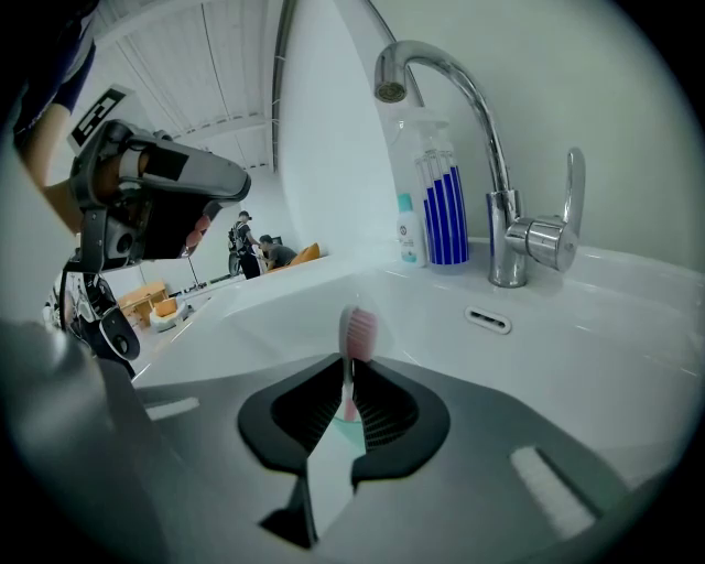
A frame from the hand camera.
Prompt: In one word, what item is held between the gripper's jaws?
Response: Toothbrush

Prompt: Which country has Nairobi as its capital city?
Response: Nairobi is the capital city of Kenya.

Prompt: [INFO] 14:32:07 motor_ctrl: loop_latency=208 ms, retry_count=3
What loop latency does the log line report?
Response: 208 ms

Prompt: Give me the depth of pixel (x=297, y=285).
Response: 0.393 m

Prompt: Find the depth of pixel (x=336, y=208).
Response: 0.789 m

Prompt: how far away is the toothbrush at (x=359, y=329) from the camera in this shot
Response: 0.111 m

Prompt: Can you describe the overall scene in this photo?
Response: The view looks over a white sink with a curved chrome faucet, and a small bottle and a clear container with blue stripes stand beside it. Black gripper jaws are in the foreground, and another gripper-like device is at the left. Behind it, people can be seen in a bright white room with a high ceiling.

Prompt: Please estimate how far the toothbrush at (x=359, y=329) lies from pixel (x=316, y=334).
Response: 0.285 m

